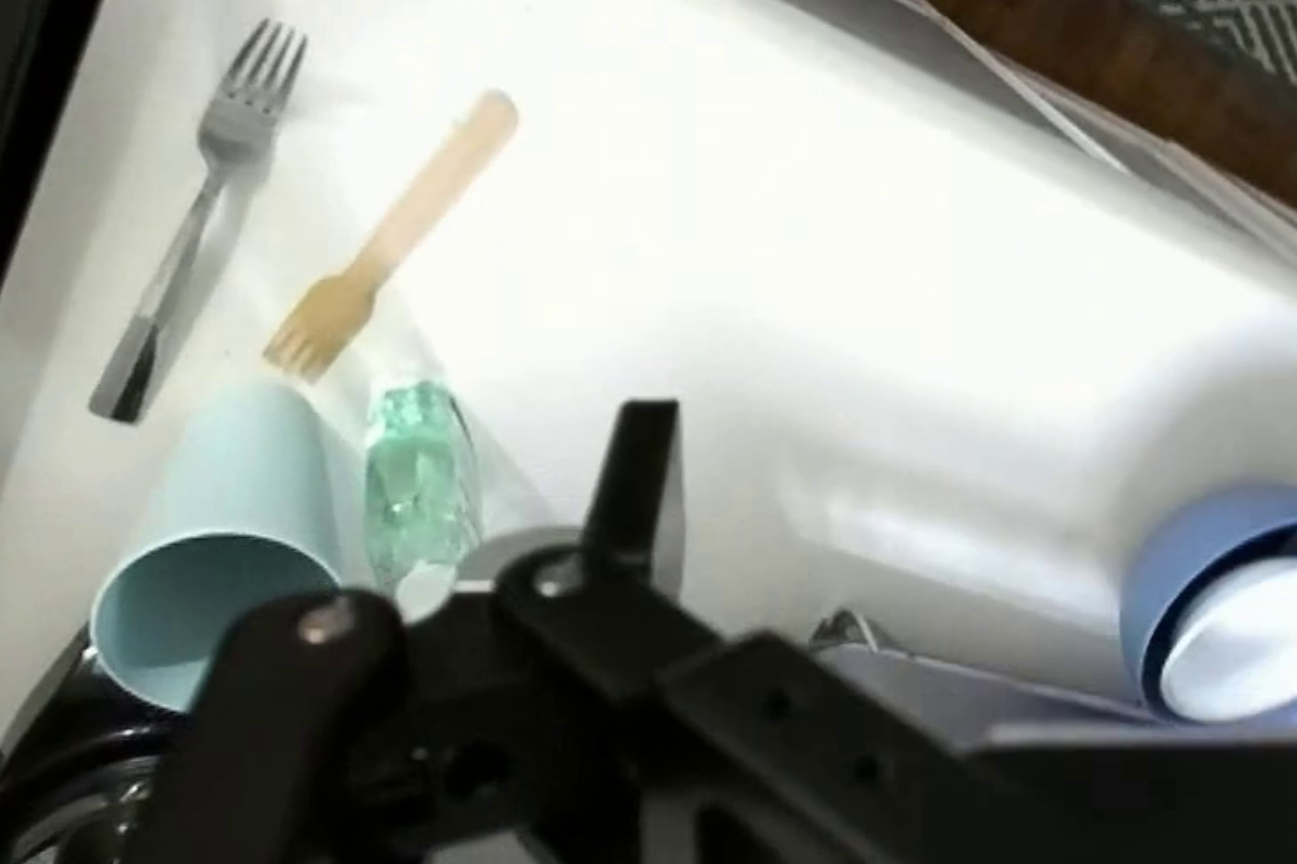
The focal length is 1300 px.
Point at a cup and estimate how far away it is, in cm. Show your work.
Position in the image: (209, 565)
Edges: (157, 704), (311, 409)
Apparent size = sqrt((311 - 157)^2 + (704 - 409)^2) = 333 px
True size: about 13.2 cm
Depth = focal length * true size / apparent size = 1300 * 13.2 / 333 = 51.5 cm
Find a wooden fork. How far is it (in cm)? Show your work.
Position in the image: (328, 317)
Edges: (282, 369), (514, 105)
Apparent size = sqrt((514 - 282)^2 + (369 - 105)^2) = 351 px
True size: about 15.6 cm
Depth = focal length * true size / apparent size = 1300 * 15.6 / 351 = 57.8 cm
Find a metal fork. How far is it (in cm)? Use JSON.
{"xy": [241, 114], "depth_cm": 51.1}
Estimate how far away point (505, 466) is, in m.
0.62
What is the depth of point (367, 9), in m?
0.51
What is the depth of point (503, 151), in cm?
55.2
